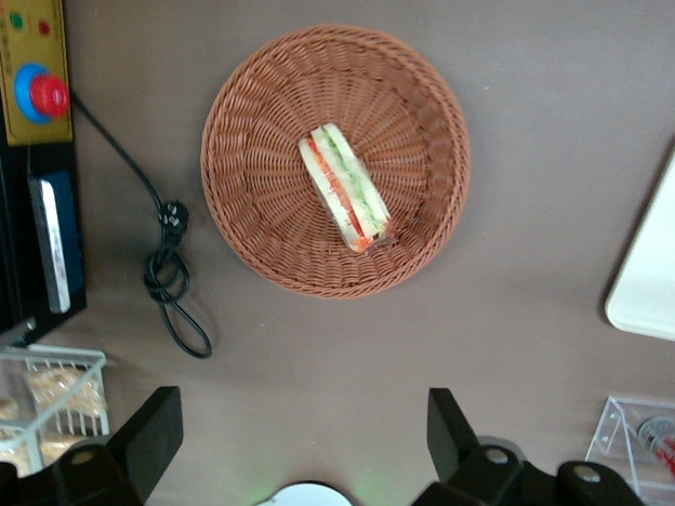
Which is nearer to the camera, would you say: the basket at pixel x=266, y=157 or the sandwich at pixel x=346, y=186?

sandwich

For this photo, is pixel x=410, y=394 or pixel x=412, y=67 closer to the camera?

pixel x=412, y=67

How far is the basket at pixel x=266, y=157 from the tray at pixel x=652, y=270? Use inches. A rough figure will do.

19

At what distance from the camera does the tray at pixel x=652, y=270 appear? Use inches. A rough figure will do.

20

Measure how far the sandwich at pixel x=346, y=186 and pixel x=412, y=67 are from each other. Use inches. A rough figure will do.

5

how far is it pixel x=362, y=105 to pixel x=585, y=248
Use inches. A rough figure will do.

13

Depth-wise, how much farther is pixel x=372, y=427 than pixel x=519, y=170? Use inches. A rough figure will do.

5

Which one is more in the foreground, pixel x=362, y=105 or pixel x=512, y=294?

pixel x=362, y=105

